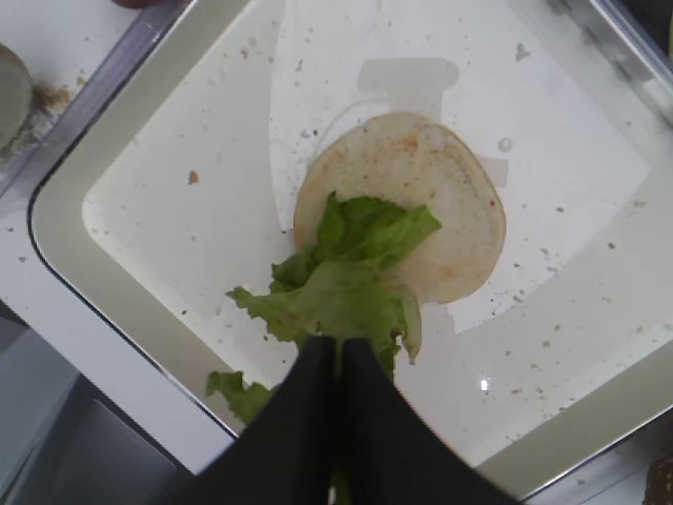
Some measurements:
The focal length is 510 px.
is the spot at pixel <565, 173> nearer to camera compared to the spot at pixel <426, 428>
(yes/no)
no
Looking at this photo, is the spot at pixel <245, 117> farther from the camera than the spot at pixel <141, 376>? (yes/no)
no
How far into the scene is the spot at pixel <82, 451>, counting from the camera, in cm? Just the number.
49.0
